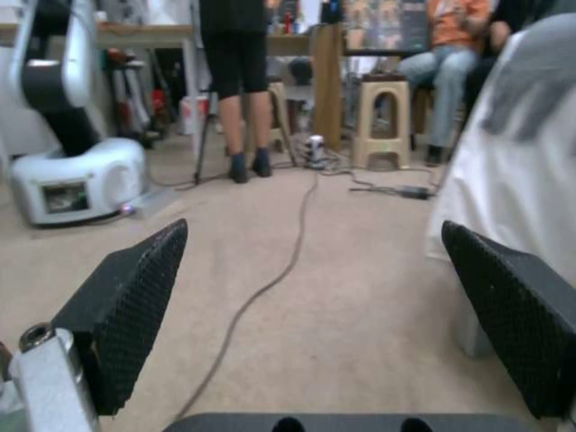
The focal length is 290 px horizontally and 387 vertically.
The spot at (x=518, y=359) is less than 15 centimeters from camera, true?
yep
Tell me how far into the scene the spot at (x=290, y=204) sits, measured from the camera.
~140.1 centimeters
what depth is the spot at (x=103, y=361) at
~7.3 centimeters
